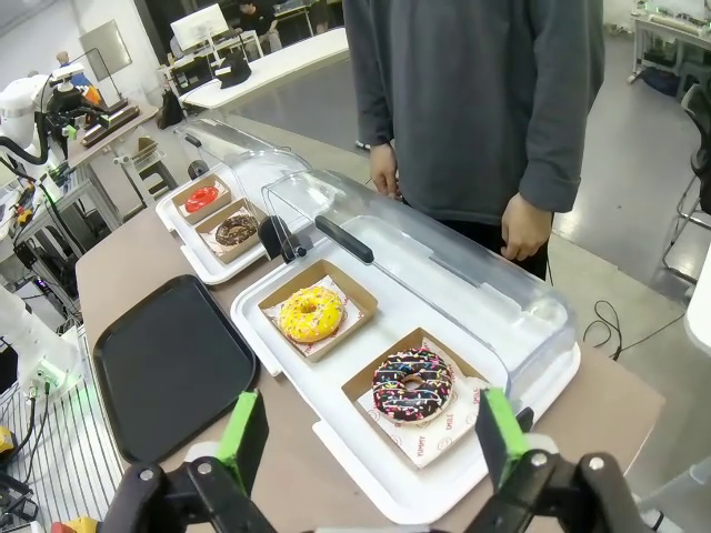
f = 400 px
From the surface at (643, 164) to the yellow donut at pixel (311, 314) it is 89 in.
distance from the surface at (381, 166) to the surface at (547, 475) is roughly 31 in
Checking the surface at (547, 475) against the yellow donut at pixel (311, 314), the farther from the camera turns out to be the yellow donut at pixel (311, 314).
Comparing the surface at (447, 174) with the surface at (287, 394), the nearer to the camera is the surface at (287, 394).
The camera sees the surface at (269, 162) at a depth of 24 in.
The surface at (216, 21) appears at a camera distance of 120 in.
